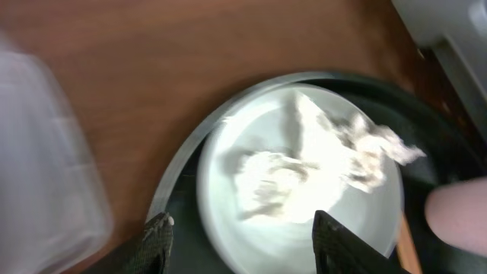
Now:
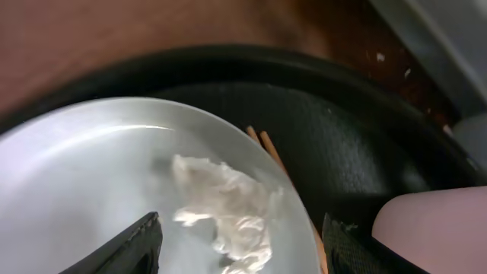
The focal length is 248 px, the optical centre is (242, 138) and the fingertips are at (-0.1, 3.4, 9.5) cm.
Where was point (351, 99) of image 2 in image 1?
[428, 125]
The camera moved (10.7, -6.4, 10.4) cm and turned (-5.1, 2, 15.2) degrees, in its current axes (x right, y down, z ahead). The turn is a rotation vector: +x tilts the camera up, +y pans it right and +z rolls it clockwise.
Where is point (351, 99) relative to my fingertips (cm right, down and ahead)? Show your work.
Same point in image 1: (428, 125)
Lens distortion: small
Corrected for the turn = (428, 125) rotated by (5.1, -2, -15.2) degrees = (405, 57)
Parallax in x = 405 - 351 = 54 px
Pixels from centre = 405 - 242 = 163 px
Depth = (focal length * move right - pixels from centre * move ahead) / parallax = (248 * 10.7 - 163 * 10.4) / 54 = (2653.6 - 1695.2) / 54 = 958.4 / 54 = 17.7 cm
Right of the camera = (x - centre x) * depth / focal length = (351 - 242) * 17.7 / 248 = 7.8 cm
Down from the camera = (y - centre y) * depth / focal length = (99 - 138) * 17.7 / 248 = -2.8 cm
From the fingertips = (right, down, depth) - fingertips = (7.8, -2.8, 17.7) - (-0.1, 3.4, 9.5) = (7.9, -6.2, 8.2) cm
Would the fingertips close on that exact spot? no
